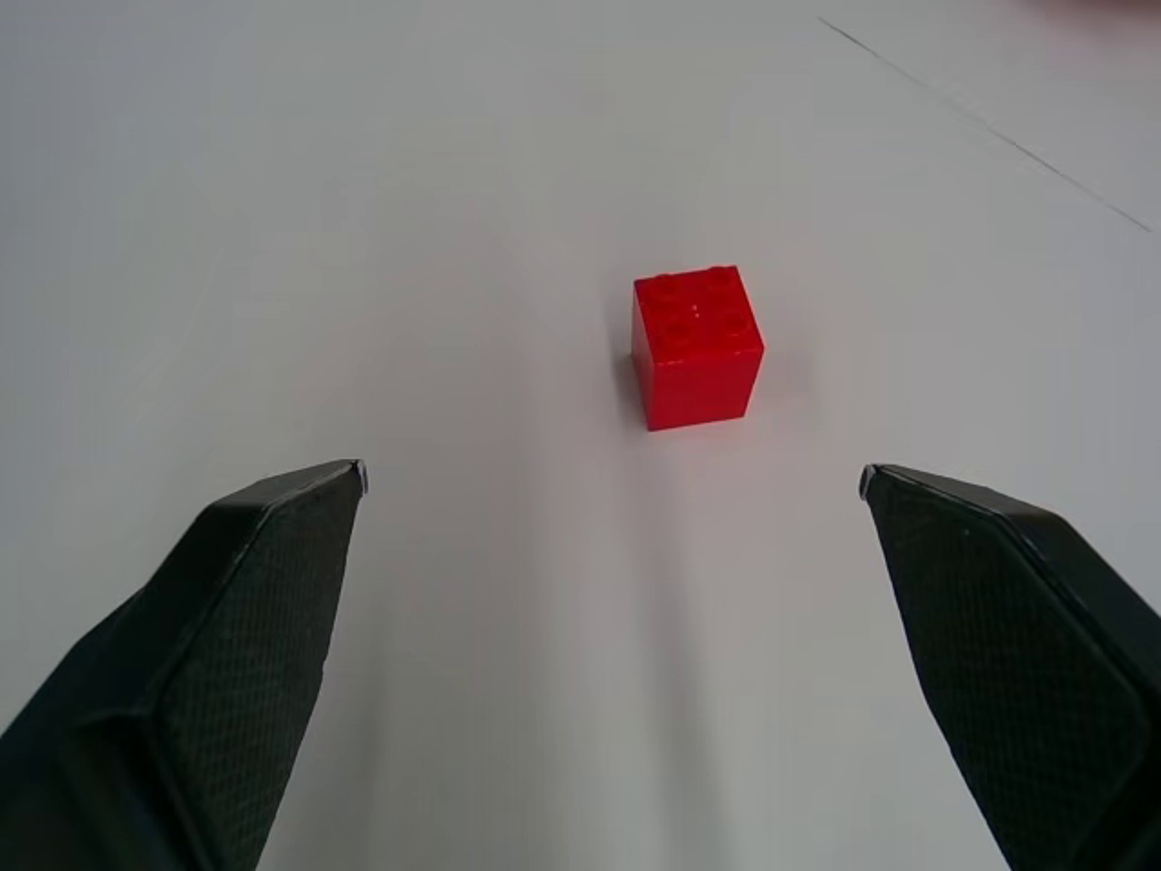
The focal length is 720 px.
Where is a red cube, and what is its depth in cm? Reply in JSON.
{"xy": [699, 347], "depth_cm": 19.2}
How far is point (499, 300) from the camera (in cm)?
25.3
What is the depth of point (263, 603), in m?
0.069
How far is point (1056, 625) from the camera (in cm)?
6.3
